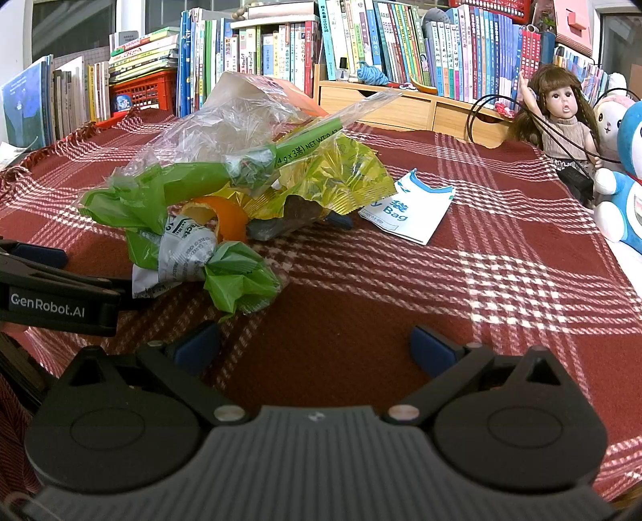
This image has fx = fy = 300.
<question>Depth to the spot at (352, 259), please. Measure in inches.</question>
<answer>The depth is 7.9 in.</answer>
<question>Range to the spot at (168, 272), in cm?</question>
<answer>Looks like 13.8 cm.</answer>
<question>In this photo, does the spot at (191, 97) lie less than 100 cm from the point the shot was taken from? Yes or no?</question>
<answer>Yes</answer>
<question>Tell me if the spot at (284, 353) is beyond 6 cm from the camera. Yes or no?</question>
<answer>Yes</answer>
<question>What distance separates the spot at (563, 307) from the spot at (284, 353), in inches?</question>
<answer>About 7.9 in apart.</answer>
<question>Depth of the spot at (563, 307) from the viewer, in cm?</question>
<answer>Depth: 16.5 cm.</answer>
